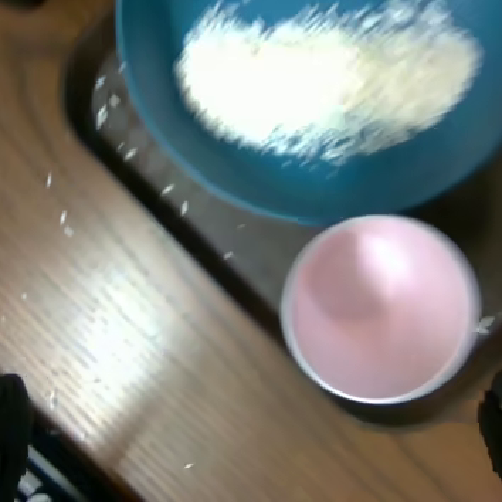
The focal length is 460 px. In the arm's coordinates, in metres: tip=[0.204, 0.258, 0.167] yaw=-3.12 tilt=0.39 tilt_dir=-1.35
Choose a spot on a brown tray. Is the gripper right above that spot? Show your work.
Brown tray: at (212, 254)
Where the gripper would land: (273, 290)
Offset right in the image: about -0.037 m
Offset up in the image: about 0.020 m
Image right, in the arm's axes = (cos(yaw), sin(yaw)) = (cos(-3.12), sin(-3.12)) = (-1.000, -0.022)
Image up, in the arm's axes = (-sin(yaw), cos(yaw)) = (0.022, -1.000)
Move = offset right * image right + offset up * image up = -0.037 * (-1.000, -0.022) + 0.020 * (0.022, -1.000) = (0.037, -0.019) m
Target = tip + move = (0.204, 0.258) + (0.037, -0.019) = (0.241, 0.239) m
Length of the move = sqrt(0.037^2 + (-0.019)^2) = 0.042 m
Lined up (within 0.02 m)? 0.042 >= 0.02, so no
